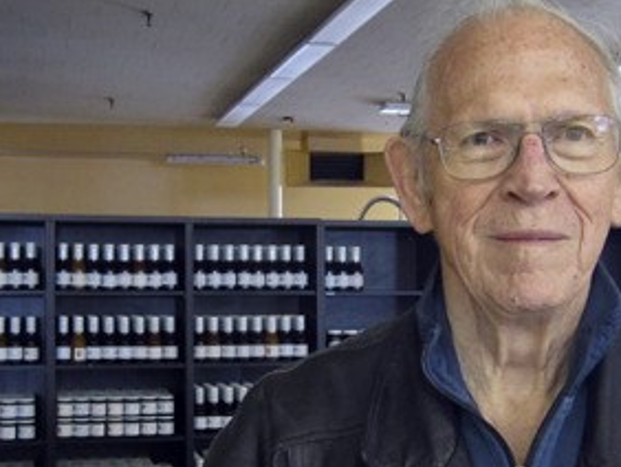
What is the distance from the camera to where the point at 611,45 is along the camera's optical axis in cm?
145

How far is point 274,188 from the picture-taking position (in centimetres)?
1413

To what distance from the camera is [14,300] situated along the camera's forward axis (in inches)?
229

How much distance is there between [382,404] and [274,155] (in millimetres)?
13157

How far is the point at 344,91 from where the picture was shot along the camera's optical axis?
11.8m

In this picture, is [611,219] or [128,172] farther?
[128,172]

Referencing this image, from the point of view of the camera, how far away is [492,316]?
137cm

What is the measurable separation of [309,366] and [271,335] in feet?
15.5

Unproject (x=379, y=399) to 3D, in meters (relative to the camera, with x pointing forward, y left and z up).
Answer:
(1.32, -0.09, -0.22)

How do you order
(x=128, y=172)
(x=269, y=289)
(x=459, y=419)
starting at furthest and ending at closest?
(x=128, y=172) → (x=269, y=289) → (x=459, y=419)

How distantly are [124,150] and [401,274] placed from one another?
9122 millimetres

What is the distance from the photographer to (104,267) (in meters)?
5.82

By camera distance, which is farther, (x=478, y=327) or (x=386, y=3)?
(x=386, y=3)

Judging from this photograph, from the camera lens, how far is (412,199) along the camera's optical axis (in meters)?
1.47

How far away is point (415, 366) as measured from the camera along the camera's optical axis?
1.36 m

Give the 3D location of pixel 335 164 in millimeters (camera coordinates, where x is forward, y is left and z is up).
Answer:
(9656, -236, 648)

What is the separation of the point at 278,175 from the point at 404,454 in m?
13.1

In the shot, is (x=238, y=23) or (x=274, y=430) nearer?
(x=274, y=430)

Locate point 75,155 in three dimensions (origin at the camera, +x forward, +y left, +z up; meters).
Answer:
(14.89, 3.42, 1.13)

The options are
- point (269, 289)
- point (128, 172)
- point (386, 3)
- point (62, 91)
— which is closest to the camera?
point (269, 289)

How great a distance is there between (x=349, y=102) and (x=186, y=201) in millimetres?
3840

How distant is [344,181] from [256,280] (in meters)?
3.75

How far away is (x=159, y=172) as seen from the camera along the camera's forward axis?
15308 mm
